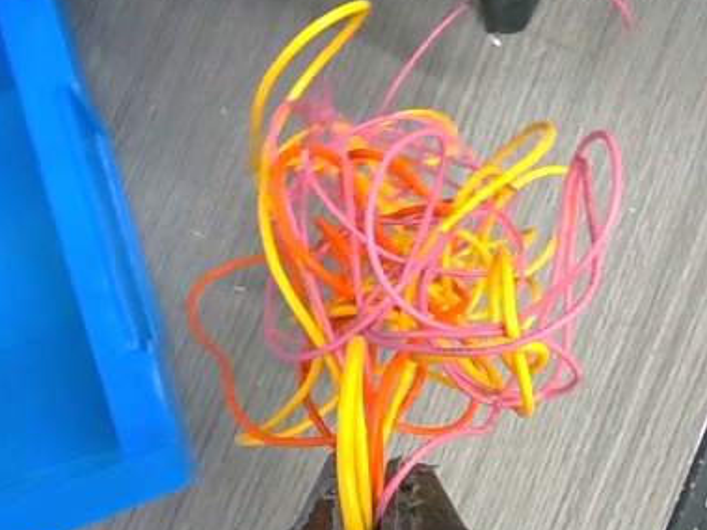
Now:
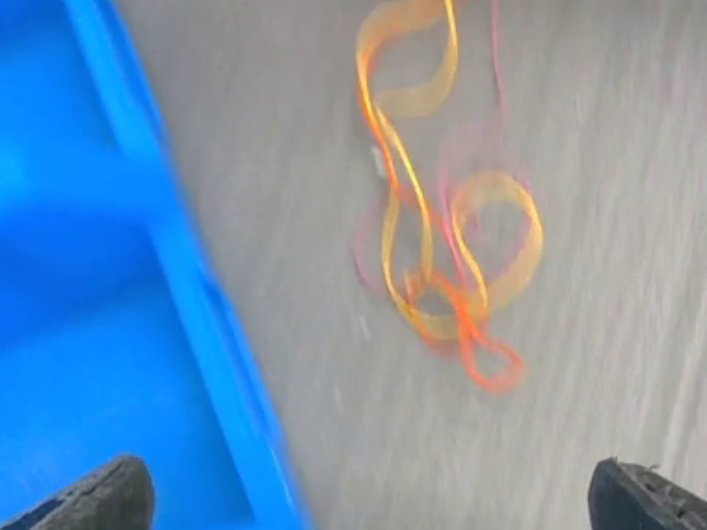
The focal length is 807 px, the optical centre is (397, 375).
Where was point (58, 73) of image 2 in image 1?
out of view
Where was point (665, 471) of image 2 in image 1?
[627, 425]
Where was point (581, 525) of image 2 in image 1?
[524, 478]
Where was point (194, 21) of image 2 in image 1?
out of view
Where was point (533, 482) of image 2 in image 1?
[475, 421]
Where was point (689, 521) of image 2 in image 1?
on the gripper
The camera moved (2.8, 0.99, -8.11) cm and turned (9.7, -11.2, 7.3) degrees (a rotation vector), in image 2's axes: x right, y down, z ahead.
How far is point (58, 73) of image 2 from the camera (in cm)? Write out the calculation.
Same point in image 1: out of view, so can't triangulate
Depth ≈ 40.3 cm
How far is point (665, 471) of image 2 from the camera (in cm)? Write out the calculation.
Same point in image 1: (627, 425)
Lens distortion: small
With the camera's turn undone = (627, 425) rotated by (-9.7, 11.2, -7.3) degrees = (832, 531)
Parallax in x = 832 − 665 = 167 px
Pixels from centre = 832 − 397 = 435 px
Depth = (focal length × move right − pixels from centre × move ahead) ÷ parallax = (807 × 2.8 − 435 × (-8.11)) ÷ 167 = (2259.6 − (-3527.85)) ÷ 167 = 5787.45 ÷ 167 = 34.7 cm
